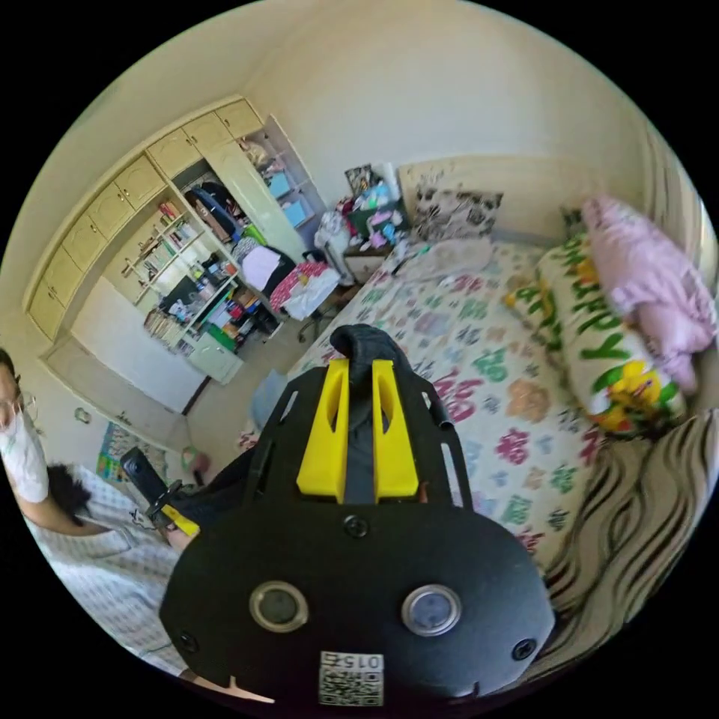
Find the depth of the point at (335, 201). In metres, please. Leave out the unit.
1.69

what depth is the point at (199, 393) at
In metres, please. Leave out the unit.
2.32

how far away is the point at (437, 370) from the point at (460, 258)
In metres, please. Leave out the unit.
0.68

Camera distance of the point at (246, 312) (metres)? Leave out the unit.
2.10

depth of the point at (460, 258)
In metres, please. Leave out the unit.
0.98

